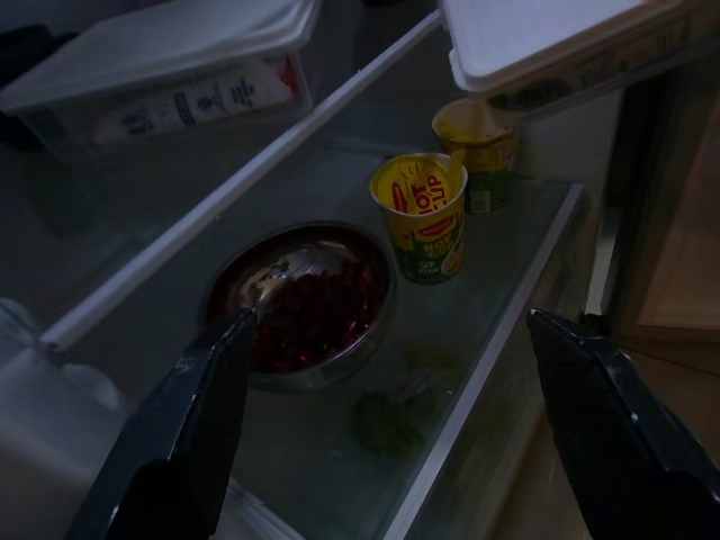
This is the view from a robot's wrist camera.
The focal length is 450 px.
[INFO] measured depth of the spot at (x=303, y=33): 10.0 inches
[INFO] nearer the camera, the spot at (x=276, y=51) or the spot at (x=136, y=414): the spot at (x=136, y=414)
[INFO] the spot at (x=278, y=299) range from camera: 16.6 inches
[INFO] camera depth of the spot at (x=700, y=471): 2.4 inches
